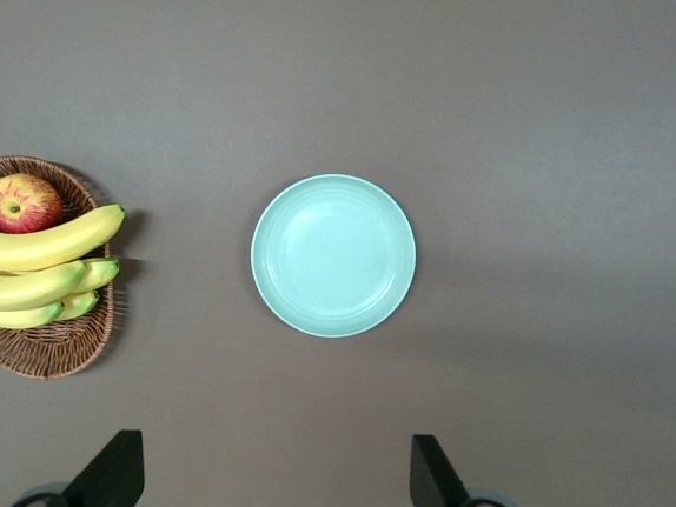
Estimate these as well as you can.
In this image, is the plate at column 332, row 249 narrower than 50 cm?
Answer: Yes.
How far is the plate at column 332, row 249 from where the picture was taken in centimetres?
Answer: 57.5 cm.
